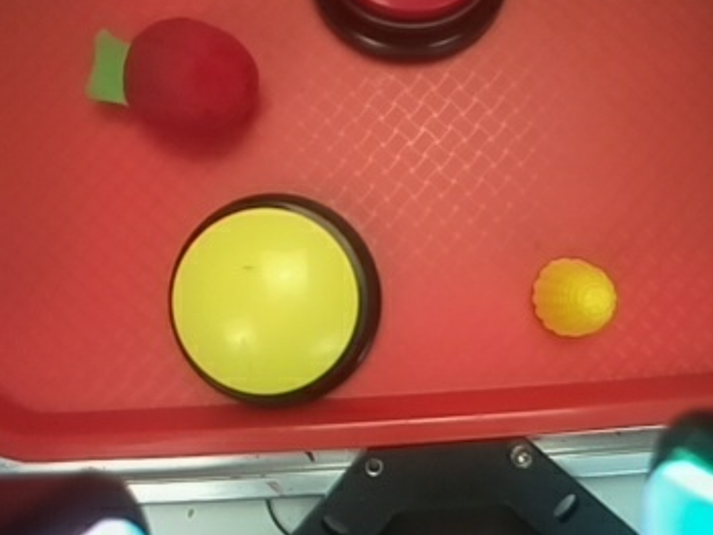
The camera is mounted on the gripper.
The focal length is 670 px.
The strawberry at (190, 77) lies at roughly 23.7cm from the camera.
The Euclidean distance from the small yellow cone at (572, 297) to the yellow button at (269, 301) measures 11.1cm.
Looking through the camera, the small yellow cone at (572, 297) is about 24.0cm away.
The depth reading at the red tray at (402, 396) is 27.3cm.
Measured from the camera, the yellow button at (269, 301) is 24.5cm away.
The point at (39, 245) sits 28.6cm from the camera.
